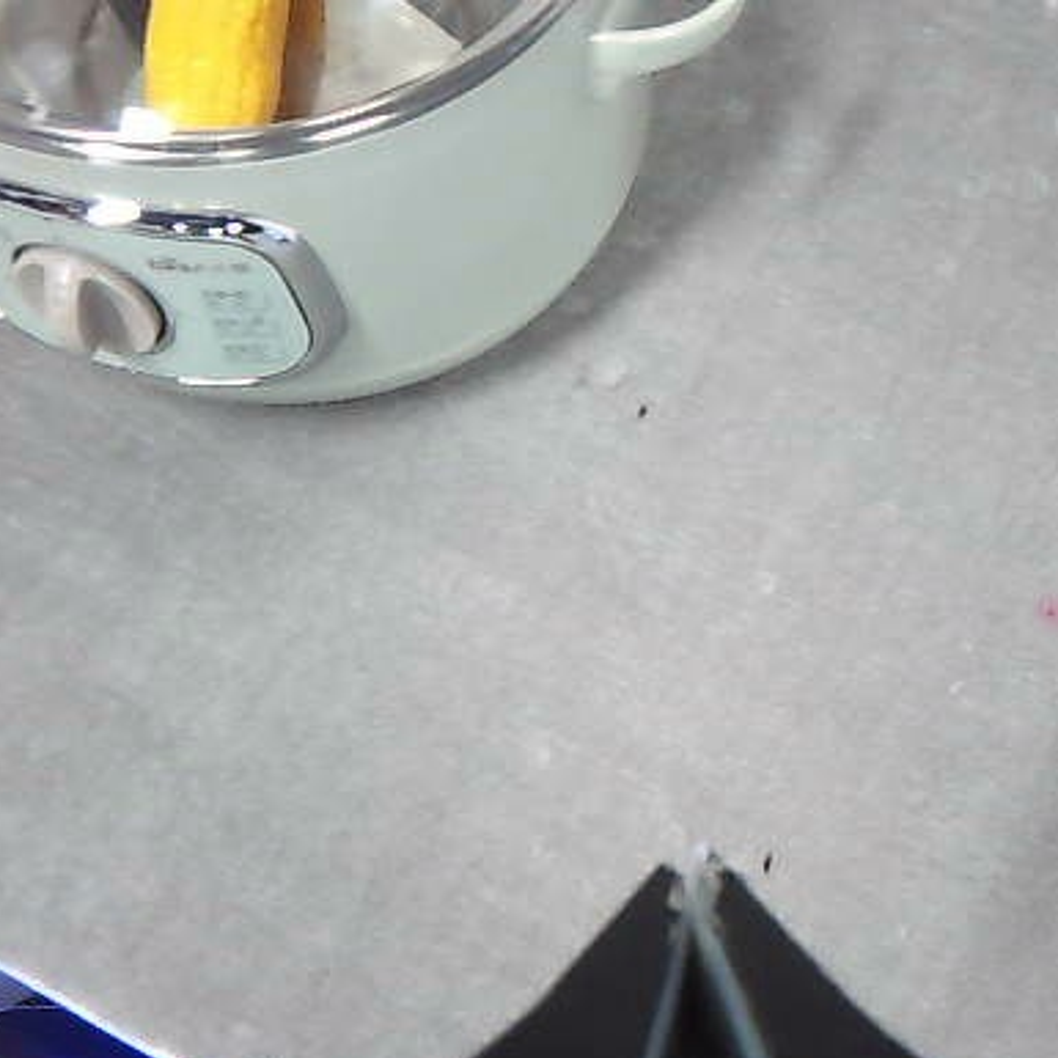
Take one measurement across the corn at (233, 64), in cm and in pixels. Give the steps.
Real size ≈ 3.9 cm
Endpoints: (147, 64), (281, 64)
Size in pixels = 281 - 147 = 134 px
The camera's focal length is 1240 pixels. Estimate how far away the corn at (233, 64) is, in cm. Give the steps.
Distance from the camera = focal length · real size / size in pixels = 1240 · 3.9 / 134 = 36.1 cm
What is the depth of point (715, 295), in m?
0.457
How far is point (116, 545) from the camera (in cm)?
40.9
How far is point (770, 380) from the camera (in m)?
0.448
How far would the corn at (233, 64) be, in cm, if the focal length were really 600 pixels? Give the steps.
Distance from the camera = focal length · real size / size in pixels = 600 · 3.9 / 134 = 17.5 cm
